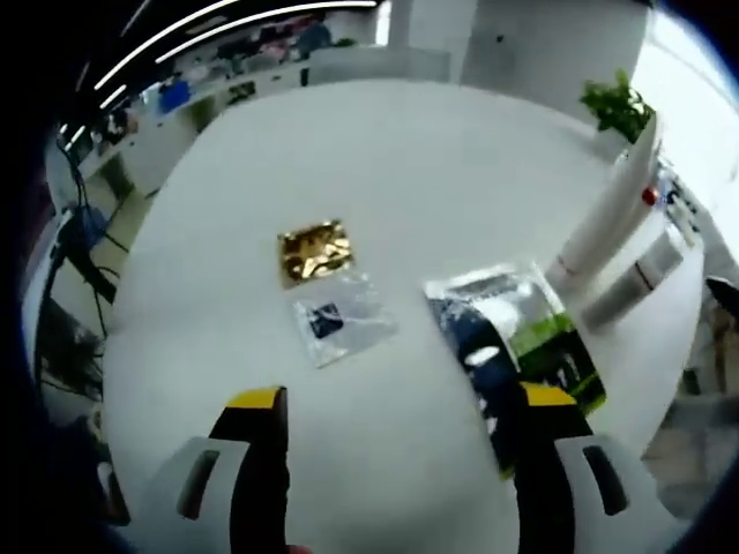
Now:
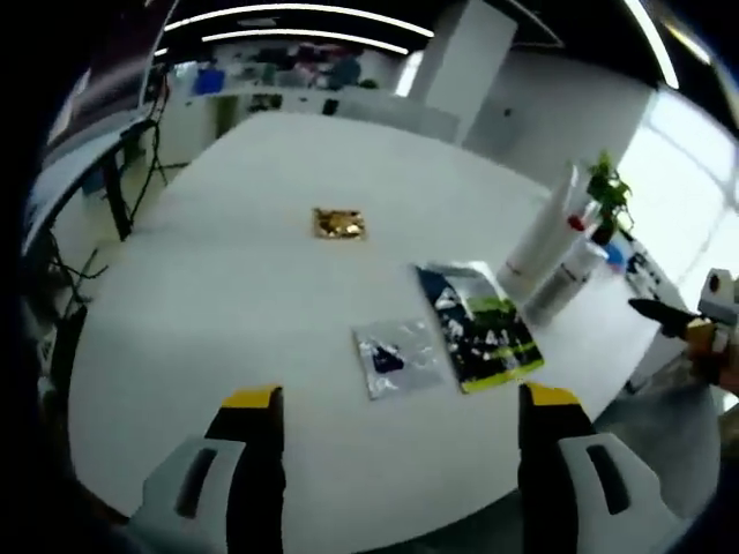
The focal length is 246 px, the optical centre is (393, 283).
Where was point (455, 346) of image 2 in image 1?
[494, 422]
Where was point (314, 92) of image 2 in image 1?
[287, 67]
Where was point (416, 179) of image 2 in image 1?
[414, 138]
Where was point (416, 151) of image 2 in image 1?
[409, 101]
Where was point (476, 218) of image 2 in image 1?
[502, 177]
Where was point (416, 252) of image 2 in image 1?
[429, 266]
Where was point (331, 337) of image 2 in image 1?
[329, 446]
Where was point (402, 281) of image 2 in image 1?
[413, 325]
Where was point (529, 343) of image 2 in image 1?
[590, 374]
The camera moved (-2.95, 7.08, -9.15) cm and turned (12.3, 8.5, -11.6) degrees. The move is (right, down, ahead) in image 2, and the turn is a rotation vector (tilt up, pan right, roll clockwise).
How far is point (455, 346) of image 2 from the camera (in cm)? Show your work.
In image 1: (494, 422)
Lens distortion: too large to triangulate
Depth ≈ 20.9 cm
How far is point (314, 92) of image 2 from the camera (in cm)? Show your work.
In image 1: (287, 67)
Lens distortion: too large to triangulate
Depth ≈ 154.9 cm
